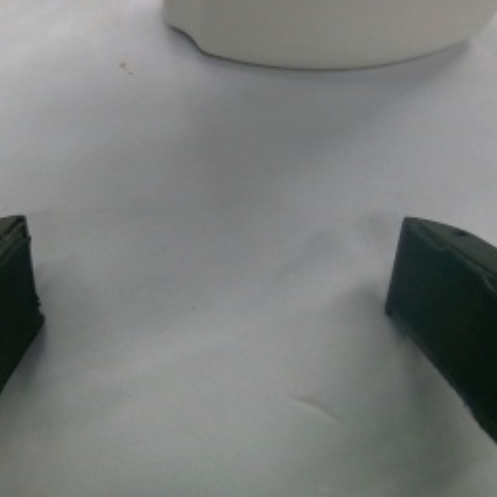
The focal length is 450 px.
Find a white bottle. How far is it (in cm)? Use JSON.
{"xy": [324, 25], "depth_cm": 13.0}
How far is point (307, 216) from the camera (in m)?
0.11
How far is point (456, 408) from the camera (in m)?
0.10
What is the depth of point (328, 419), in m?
0.10
